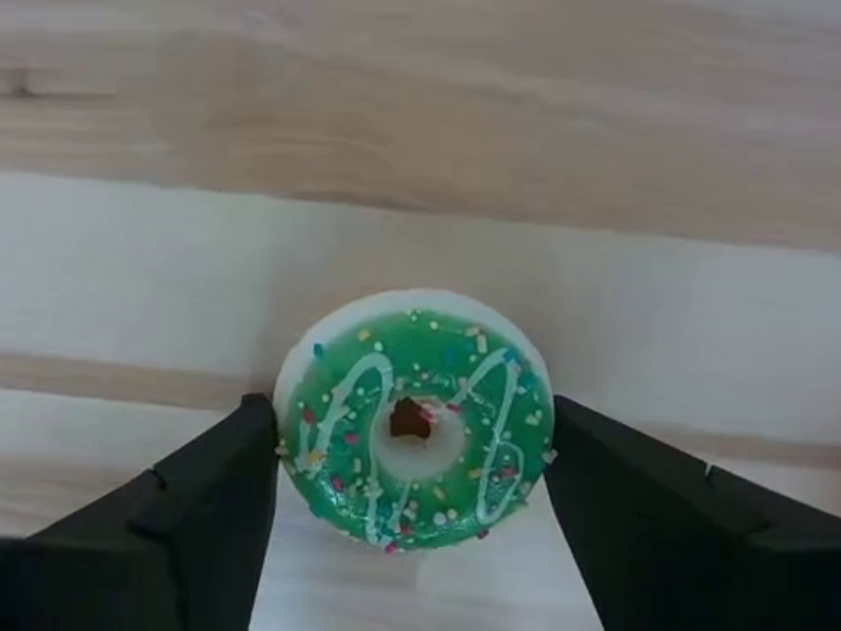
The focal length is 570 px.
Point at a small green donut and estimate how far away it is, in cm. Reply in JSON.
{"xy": [417, 474], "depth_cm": 9.1}
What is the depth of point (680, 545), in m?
0.07
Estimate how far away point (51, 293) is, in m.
0.10
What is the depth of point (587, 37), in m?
0.08
